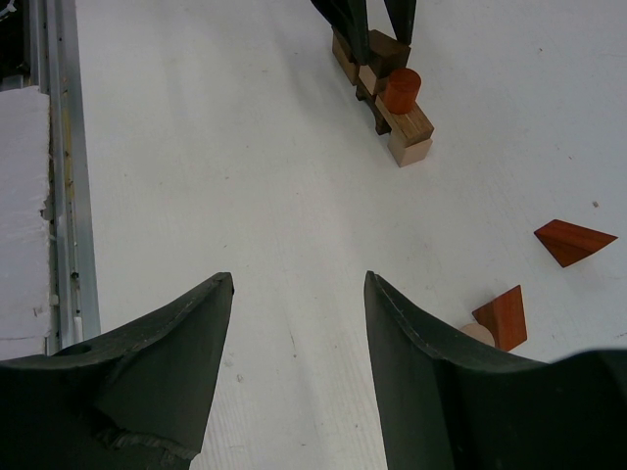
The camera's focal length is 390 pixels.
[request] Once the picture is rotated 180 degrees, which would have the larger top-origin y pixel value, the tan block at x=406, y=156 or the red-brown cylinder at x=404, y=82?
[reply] the red-brown cylinder
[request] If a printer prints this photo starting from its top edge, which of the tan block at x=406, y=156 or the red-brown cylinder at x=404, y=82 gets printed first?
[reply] the red-brown cylinder
